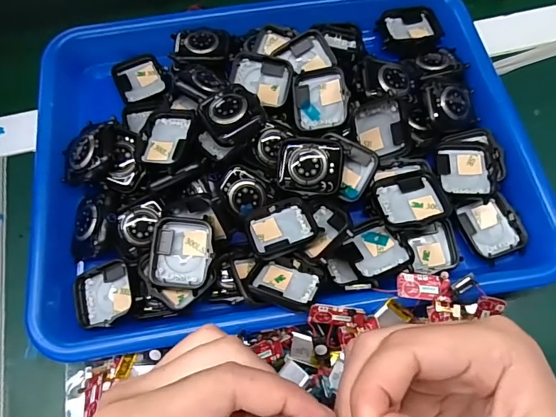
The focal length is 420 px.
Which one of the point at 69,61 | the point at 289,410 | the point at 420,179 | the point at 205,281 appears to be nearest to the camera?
the point at 289,410

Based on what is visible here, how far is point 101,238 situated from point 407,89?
0.22 m

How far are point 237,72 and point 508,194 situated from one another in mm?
200

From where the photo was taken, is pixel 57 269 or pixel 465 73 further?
pixel 465 73

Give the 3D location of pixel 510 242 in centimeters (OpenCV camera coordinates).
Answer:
(15.0, 2.2, 27.7)

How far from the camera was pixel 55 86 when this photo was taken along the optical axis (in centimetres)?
30.3

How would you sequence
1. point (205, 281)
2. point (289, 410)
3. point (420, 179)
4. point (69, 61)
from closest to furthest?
1. point (289, 410)
2. point (205, 281)
3. point (420, 179)
4. point (69, 61)

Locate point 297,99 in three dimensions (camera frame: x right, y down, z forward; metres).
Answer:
(0.013, -0.076, 0.294)

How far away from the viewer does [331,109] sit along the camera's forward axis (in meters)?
0.29

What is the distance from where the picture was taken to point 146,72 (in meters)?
0.33

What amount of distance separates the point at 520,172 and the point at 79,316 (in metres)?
0.30

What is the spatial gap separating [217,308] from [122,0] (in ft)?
2.95

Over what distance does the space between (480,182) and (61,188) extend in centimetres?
27.7

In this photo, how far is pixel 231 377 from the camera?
0.476 ft

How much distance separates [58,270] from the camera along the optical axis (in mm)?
260

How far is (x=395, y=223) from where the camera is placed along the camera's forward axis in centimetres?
26.0

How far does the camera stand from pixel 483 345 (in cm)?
15.6

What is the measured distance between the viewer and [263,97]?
0.969 ft

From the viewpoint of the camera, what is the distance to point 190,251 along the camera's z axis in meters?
0.26

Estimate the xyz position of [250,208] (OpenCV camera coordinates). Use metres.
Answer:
(-0.018, 0.000, 0.272)

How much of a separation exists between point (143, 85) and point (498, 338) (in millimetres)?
290

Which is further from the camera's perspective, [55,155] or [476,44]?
[476,44]

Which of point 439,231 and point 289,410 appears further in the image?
point 439,231
